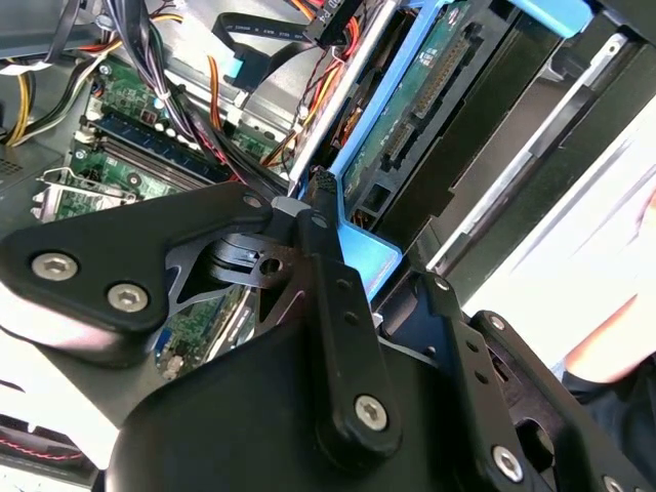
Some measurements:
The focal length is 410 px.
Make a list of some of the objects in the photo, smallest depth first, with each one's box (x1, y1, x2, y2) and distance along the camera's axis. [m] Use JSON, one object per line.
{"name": "flat black cable", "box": [216, 12, 308, 43], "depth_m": 0.178}
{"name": "flat black cable", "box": [43, 0, 81, 64], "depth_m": 0.211}
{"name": "black cable bundle", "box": [105, 0, 194, 138], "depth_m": 0.221}
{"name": "black cable bundle", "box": [179, 94, 287, 200], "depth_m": 0.259}
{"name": "flat black cable", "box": [264, 43, 316, 80], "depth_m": 0.262}

